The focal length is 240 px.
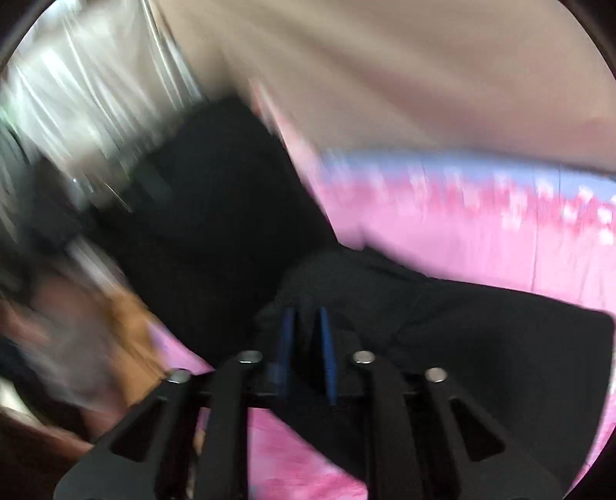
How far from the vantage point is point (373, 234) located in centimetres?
35.2

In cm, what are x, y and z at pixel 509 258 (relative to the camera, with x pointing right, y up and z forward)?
(24.2, -1.0, 20.8)

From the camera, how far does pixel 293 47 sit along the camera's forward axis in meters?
0.416

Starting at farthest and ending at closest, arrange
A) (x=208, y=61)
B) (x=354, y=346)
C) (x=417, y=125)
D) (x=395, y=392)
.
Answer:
(x=208, y=61) → (x=417, y=125) → (x=354, y=346) → (x=395, y=392)

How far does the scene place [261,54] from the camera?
488mm

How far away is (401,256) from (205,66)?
0.874 meters

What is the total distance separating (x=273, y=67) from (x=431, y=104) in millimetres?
443

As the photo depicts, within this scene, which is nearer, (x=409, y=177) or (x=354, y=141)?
(x=409, y=177)

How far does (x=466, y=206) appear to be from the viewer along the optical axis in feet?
0.999

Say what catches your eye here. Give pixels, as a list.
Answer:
- pants [442, 346]

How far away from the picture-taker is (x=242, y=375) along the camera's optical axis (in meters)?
0.066

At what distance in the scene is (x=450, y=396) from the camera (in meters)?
0.051

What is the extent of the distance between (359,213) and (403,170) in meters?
0.161

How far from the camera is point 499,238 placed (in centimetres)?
23.6

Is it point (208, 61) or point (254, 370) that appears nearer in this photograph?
point (254, 370)

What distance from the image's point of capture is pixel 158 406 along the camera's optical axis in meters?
0.048

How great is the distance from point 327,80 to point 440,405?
2.053 ft

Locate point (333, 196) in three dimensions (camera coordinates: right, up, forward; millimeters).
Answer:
(53, 114, 493)
